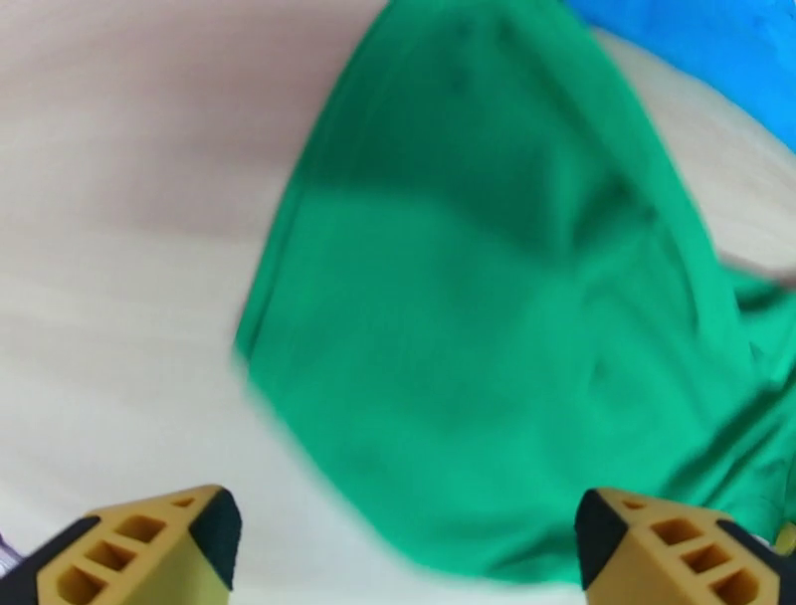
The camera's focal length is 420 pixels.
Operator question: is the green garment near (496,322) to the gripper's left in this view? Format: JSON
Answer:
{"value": false}
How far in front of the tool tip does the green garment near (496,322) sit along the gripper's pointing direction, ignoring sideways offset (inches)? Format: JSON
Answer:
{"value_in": 3.9}
